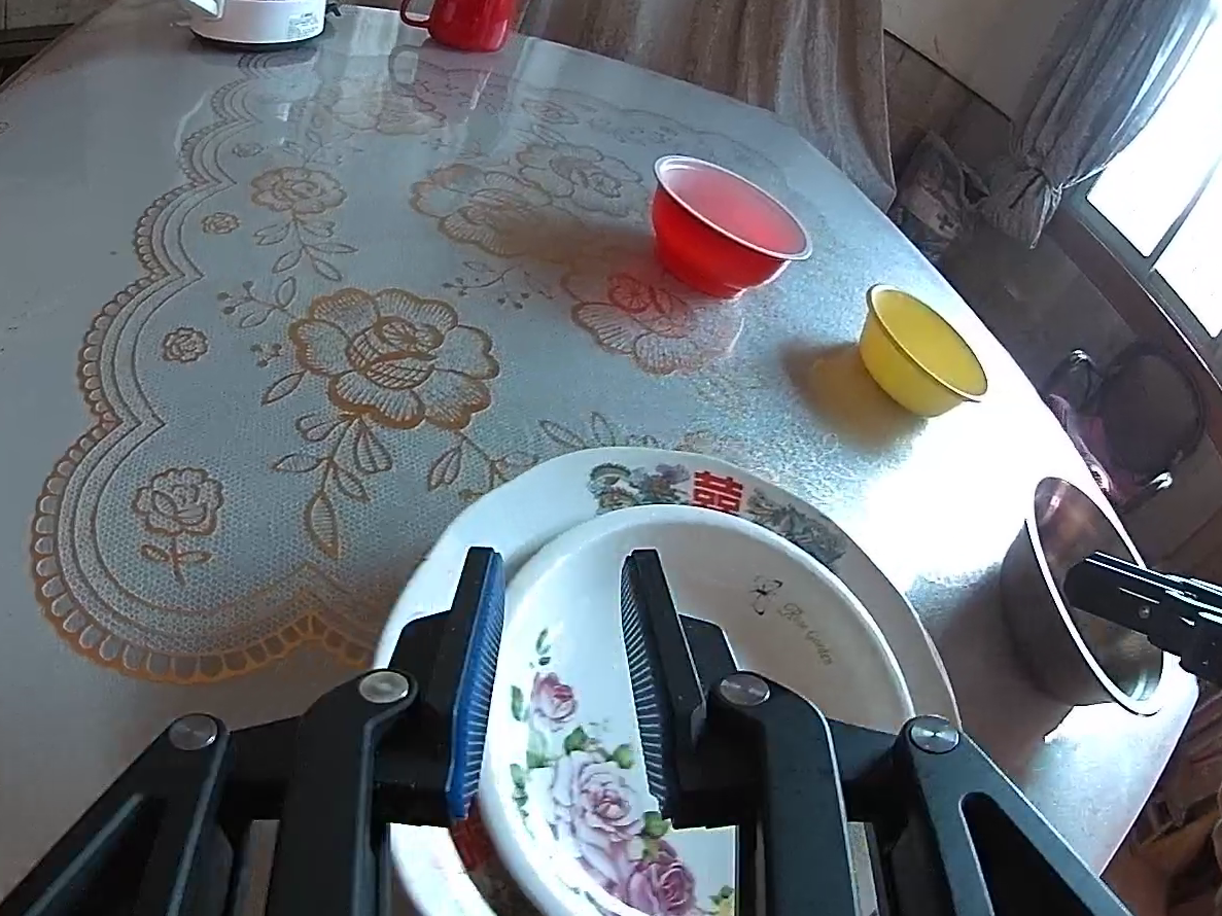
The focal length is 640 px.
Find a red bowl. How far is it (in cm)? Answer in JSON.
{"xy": [726, 236], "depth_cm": 34.7}
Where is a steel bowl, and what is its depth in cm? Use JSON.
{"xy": [1069, 635], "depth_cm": 21.9}
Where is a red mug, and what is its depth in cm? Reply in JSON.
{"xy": [474, 8], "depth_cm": 56.9}
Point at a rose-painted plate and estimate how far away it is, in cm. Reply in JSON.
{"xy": [640, 890], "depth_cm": 13.3}
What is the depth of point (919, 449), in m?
0.37
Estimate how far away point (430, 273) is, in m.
0.32
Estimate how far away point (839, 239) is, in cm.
58.1
